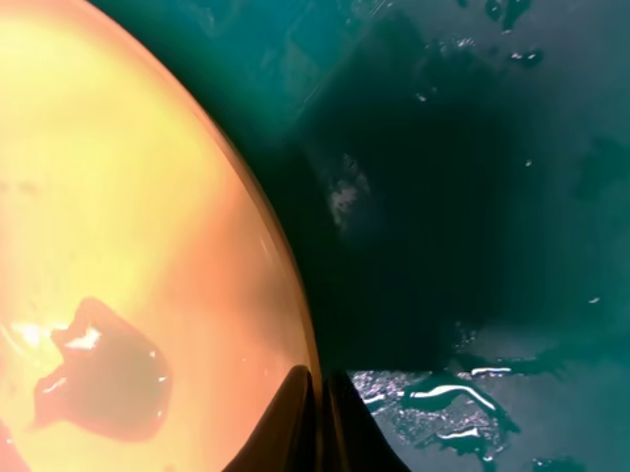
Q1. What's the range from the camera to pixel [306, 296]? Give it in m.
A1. 0.102 m

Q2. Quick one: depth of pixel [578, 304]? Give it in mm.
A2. 88 mm

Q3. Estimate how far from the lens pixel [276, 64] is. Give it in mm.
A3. 90 mm

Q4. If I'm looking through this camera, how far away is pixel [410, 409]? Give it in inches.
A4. 4.1 in

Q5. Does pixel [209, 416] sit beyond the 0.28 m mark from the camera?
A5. no

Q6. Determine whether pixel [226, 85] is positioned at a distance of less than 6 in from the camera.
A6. yes

